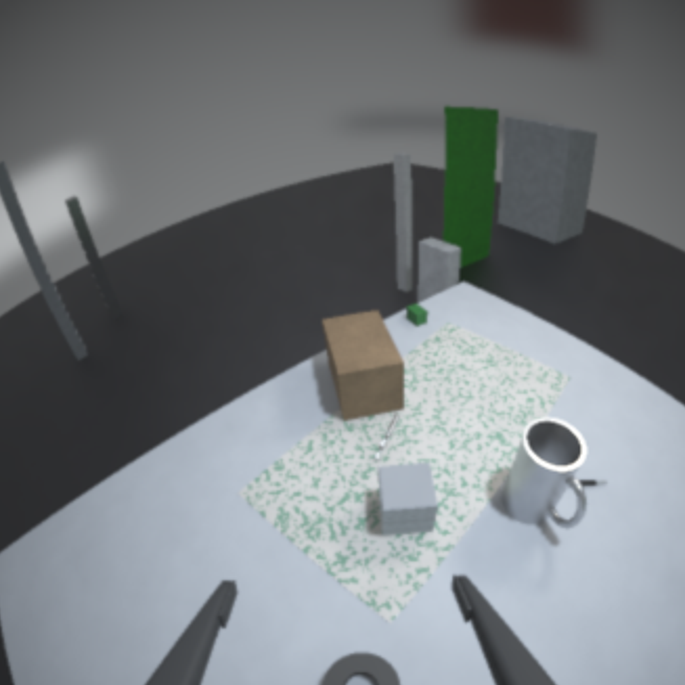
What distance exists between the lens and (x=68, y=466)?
1439mm

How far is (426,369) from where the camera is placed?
61.2 cm

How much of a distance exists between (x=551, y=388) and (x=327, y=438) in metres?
0.350

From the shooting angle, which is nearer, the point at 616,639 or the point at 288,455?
the point at 616,639

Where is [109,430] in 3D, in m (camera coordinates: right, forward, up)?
(-1.067, 1.596, -0.350)

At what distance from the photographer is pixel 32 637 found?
0.285 metres

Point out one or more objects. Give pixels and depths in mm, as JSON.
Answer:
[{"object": "mug", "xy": [541, 480], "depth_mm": 338}, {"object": "block", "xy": [407, 499], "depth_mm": 365}, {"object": "box", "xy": [365, 365], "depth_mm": 498}]

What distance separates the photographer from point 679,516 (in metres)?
0.350

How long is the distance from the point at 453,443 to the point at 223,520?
0.995 feet

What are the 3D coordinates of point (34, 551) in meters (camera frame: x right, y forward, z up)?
(-0.438, 0.388, -0.260)

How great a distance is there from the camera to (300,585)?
1.149ft

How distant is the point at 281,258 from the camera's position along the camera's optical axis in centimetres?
289.8

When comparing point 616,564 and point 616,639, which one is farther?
point 616,564

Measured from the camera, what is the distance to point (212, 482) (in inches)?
18.50

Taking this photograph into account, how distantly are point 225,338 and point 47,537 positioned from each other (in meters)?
1.709

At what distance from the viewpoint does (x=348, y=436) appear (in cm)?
51.3

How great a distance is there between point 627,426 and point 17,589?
2.964ft
